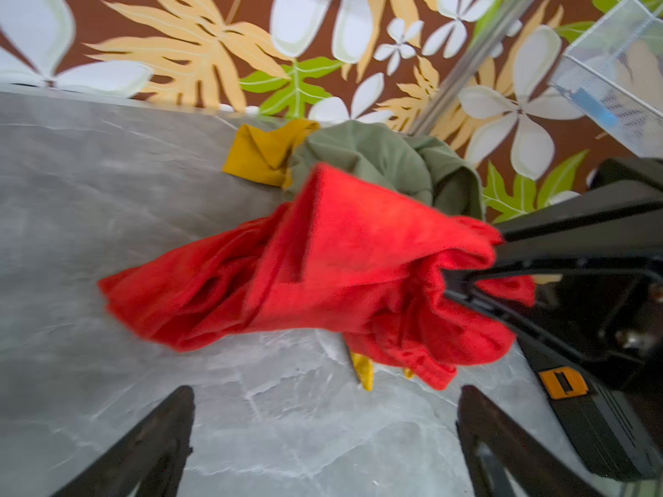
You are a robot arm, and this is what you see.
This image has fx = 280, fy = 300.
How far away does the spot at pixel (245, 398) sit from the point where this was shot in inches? 10.2 inches
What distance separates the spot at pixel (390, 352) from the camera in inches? 6.3 inches
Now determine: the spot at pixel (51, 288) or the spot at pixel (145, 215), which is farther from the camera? the spot at pixel (145, 215)
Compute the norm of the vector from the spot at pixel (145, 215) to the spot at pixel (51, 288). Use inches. 4.0 inches
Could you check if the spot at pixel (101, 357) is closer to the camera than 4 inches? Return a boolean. false
